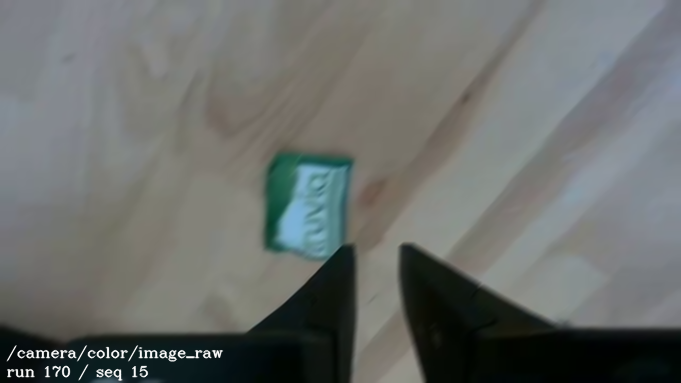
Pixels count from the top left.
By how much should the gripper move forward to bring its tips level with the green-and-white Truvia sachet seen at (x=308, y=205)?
4.7 centimeters.
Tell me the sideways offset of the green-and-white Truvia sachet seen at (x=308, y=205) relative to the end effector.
2.6 centimeters left.
